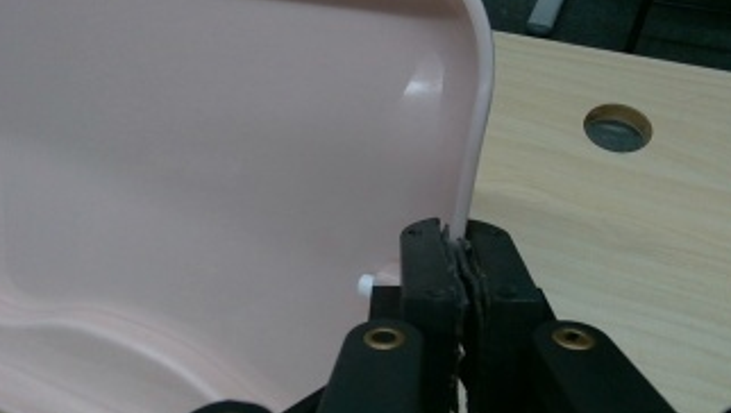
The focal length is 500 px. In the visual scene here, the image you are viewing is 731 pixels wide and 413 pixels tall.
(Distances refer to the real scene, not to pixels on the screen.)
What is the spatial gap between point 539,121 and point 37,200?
1.049 ft

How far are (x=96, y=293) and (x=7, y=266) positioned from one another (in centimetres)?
4.3

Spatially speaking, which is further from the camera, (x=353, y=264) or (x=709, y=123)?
(x=709, y=123)

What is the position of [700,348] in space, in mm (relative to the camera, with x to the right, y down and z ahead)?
(192, 81, 263)

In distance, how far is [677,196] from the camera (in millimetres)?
319

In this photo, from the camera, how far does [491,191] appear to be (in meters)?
0.345

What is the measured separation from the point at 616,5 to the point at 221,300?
60.44 inches

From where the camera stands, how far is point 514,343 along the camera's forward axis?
7.3 cm

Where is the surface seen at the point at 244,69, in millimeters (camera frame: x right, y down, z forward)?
(-41, -46, 174)

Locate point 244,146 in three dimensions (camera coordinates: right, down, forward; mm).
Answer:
(-42, -21, 178)

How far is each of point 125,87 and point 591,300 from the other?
10.50 inches

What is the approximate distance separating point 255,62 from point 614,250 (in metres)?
0.250

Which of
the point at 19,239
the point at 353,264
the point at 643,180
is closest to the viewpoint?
the point at 353,264

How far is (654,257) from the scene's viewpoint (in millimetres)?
298

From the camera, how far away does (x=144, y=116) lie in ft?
0.628

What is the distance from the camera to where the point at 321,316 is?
0.567 ft

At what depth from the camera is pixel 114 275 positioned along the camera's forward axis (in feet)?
0.691

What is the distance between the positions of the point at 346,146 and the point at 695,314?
0.245m

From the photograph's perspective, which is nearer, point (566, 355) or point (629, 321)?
point (566, 355)

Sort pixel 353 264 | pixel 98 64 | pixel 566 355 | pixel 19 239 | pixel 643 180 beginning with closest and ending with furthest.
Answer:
pixel 566 355 < pixel 353 264 < pixel 98 64 < pixel 19 239 < pixel 643 180

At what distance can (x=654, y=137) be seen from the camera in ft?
1.146

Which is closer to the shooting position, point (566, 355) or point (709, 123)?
point (566, 355)

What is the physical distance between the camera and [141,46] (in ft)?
0.612
